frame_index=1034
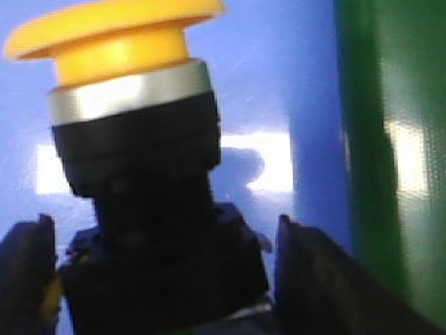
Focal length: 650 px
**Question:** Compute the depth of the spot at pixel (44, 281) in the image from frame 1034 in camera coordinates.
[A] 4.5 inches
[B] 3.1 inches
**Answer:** A

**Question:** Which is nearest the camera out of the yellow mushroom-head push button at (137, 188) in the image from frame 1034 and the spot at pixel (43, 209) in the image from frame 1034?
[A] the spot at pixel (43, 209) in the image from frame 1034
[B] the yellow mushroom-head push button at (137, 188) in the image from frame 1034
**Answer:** B

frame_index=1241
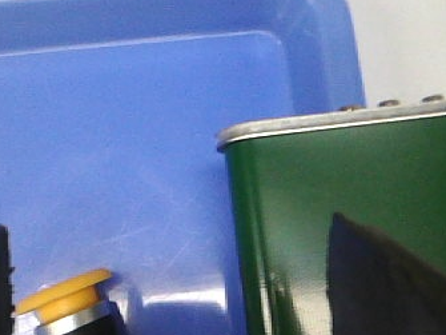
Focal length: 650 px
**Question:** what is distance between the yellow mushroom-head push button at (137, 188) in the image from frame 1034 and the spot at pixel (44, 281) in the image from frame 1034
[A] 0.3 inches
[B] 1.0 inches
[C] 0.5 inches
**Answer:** B

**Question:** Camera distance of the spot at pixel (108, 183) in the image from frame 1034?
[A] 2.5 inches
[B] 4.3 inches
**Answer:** B

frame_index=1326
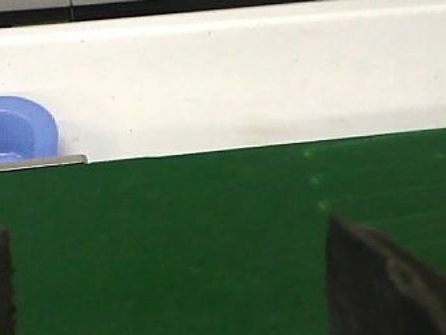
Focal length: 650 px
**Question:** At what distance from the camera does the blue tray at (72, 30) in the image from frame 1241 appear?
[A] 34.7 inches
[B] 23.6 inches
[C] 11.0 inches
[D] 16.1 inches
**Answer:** C

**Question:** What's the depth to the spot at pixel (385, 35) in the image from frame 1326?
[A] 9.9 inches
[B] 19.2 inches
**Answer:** B

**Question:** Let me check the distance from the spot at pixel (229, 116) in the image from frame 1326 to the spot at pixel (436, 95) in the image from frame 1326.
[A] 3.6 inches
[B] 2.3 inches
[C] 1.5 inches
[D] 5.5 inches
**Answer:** D

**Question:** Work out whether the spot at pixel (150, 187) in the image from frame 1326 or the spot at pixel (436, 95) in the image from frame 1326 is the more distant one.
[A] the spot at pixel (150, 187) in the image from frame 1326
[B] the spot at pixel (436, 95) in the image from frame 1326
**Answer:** B

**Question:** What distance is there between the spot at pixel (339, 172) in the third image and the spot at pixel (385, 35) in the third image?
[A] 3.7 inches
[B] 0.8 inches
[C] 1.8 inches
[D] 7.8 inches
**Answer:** D

